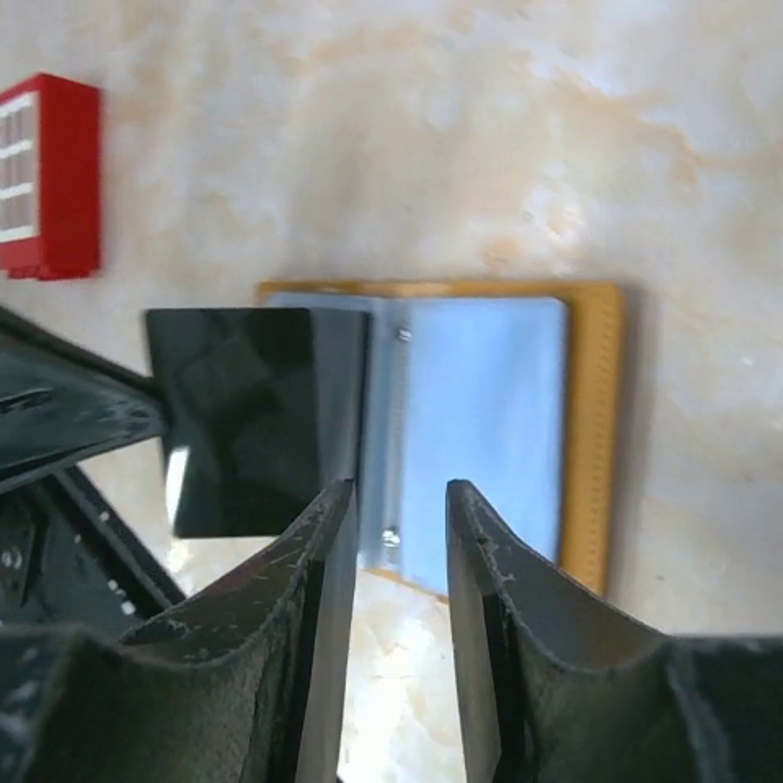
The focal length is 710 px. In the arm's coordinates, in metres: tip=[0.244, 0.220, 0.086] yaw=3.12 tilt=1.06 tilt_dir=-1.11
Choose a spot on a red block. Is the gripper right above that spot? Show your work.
Red block: pixel (46, 113)
Where the gripper would land: (540, 472)
Error right in the picture ≈ -0.273 m
Error up in the picture ≈ 0.165 m
Picture right, in the arm's axes = (cos(yaw), sin(yaw)) = (cos(3.12), sin(3.12)) = (-1.000, 0.022)
Picture up, in the arm's axes = (-sin(yaw), cos(yaw)) = (-0.022, -1.000)
Move = error right × picture right + error up × picture up = -0.273 × (-1.000, 0.022) + 0.165 × (-0.022, -1.000) = (0.269, -0.171) m
Goal = tip + move = (0.244, 0.220) + (0.269, -0.171) = (0.513, 0.049) m
Length of the move = √(0.269² + (-0.171)²) = 0.319 m
Lined up (within 0.02 m)? 0.319 ≥ 0.02, so no
